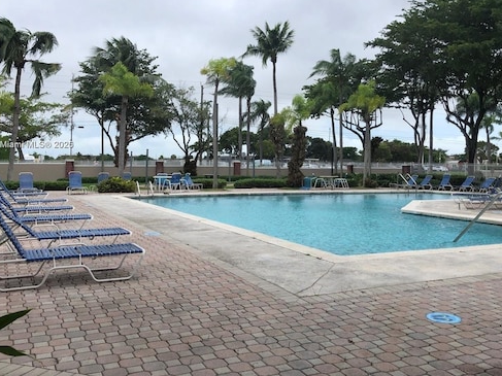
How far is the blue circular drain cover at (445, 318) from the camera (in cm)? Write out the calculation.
Edges: (426, 316), (461, 319)
True size ~ 32.9 cm
Size in pixels = sqrt((461 - 426)**2 + (319 - 316)**2) = 35 px
Focal length ~ 500 px
Distance from the camera = focal length * true size / size in pixels = 500 * 32.9 / 35 = 470.0 cm
